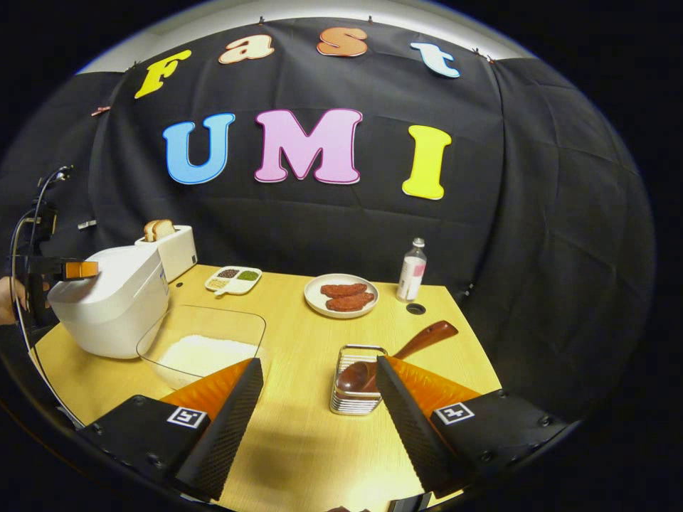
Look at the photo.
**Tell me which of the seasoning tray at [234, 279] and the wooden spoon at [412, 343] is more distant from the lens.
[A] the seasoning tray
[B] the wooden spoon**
A

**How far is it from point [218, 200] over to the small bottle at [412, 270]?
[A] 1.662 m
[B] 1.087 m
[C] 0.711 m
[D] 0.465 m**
C

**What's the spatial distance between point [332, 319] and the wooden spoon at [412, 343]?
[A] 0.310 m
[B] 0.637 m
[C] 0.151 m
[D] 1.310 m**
A

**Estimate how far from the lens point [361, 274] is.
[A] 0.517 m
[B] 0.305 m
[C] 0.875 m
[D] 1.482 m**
C

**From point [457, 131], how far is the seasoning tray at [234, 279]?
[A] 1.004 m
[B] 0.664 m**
A

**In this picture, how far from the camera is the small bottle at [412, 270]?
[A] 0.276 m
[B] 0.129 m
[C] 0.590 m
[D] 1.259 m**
C

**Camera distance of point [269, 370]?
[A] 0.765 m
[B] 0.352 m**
B

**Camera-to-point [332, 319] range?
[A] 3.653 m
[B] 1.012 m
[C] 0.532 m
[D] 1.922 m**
C

